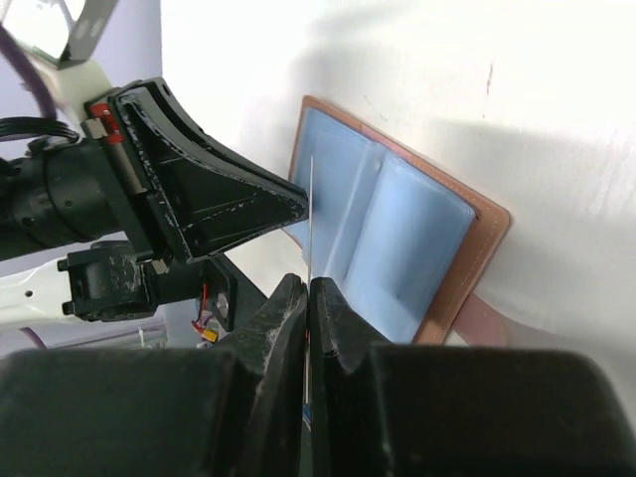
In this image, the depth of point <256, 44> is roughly 0.32 m.
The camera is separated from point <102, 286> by 0.41 m.
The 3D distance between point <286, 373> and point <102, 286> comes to 0.41 m.
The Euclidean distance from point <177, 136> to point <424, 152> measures 0.13 m.
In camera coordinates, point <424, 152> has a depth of 0.19 m.
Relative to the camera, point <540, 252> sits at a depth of 0.15 m.
